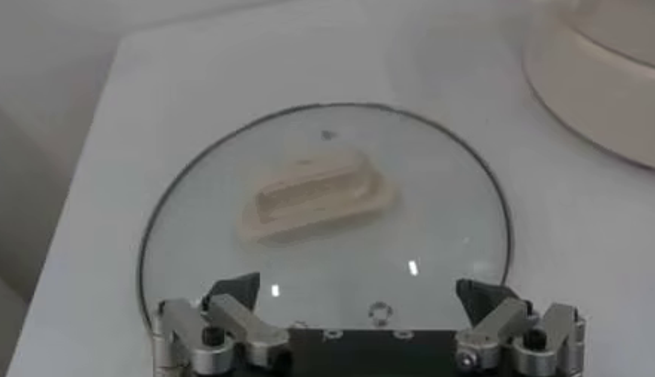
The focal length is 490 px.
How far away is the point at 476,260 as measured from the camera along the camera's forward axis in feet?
1.107

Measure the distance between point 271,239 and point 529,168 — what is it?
215 millimetres

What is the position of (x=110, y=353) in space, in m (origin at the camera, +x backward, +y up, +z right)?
(-0.331, -0.110, -0.145)

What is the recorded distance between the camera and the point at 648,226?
34.4cm

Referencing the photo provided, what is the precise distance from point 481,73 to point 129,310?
0.379 meters

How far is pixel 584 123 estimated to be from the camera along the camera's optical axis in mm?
391

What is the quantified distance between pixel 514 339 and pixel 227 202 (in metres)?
0.277

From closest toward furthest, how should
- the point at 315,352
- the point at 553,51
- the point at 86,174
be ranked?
the point at 315,352
the point at 553,51
the point at 86,174

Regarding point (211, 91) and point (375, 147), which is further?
point (211, 91)

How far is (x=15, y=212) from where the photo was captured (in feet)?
2.624

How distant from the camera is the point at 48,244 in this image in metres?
0.864

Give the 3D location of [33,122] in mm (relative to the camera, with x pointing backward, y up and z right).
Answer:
(-688, 94, -416)

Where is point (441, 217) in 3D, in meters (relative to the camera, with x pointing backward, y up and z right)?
(-0.363, -0.021, 0.085)

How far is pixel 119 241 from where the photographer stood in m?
0.394

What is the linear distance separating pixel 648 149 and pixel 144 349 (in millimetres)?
388

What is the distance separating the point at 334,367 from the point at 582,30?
1.067ft

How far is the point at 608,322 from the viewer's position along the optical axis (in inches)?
11.93

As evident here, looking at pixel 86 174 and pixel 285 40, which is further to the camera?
pixel 285 40

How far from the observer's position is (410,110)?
1.494ft

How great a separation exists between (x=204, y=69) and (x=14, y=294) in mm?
466

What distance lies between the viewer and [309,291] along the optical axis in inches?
13.33

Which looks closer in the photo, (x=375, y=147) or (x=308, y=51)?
(x=375, y=147)

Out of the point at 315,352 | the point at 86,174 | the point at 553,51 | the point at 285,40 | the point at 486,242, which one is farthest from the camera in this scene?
the point at 285,40
